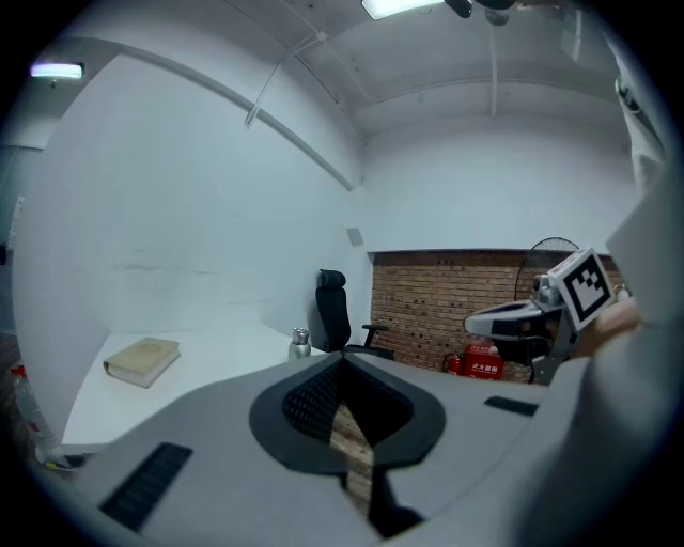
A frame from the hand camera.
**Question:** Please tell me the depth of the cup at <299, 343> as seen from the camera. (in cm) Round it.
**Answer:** Around 49 centimeters.

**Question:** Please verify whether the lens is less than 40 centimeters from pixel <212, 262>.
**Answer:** No.

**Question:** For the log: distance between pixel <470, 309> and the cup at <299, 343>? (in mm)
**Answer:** Around 1666 millimeters.

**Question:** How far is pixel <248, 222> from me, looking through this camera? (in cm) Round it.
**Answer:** Around 87 centimeters.

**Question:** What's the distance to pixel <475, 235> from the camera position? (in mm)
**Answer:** Around 1243 millimeters.

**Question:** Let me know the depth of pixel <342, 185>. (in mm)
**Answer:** Around 1703 millimeters.

